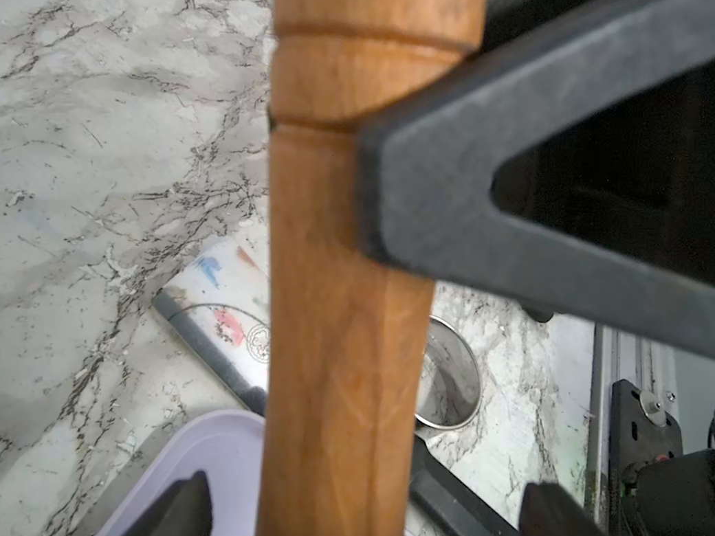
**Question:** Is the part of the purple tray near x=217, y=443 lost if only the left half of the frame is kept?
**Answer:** no

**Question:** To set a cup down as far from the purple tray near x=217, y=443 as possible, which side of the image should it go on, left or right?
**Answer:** right

